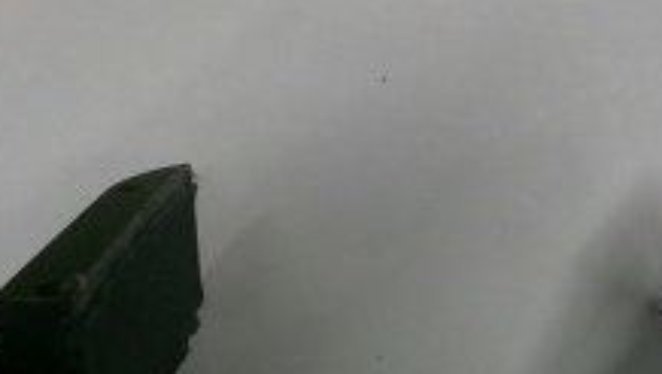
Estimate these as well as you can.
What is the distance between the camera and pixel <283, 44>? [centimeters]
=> Depth: 13.1 cm.
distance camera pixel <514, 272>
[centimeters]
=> Approximately 11.0 cm.
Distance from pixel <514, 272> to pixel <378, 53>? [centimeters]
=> My estimate is 5.0 cm.
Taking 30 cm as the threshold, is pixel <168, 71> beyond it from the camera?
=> no
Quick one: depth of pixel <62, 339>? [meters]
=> Its depth is about 0.064 m.
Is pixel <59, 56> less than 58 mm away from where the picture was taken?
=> no
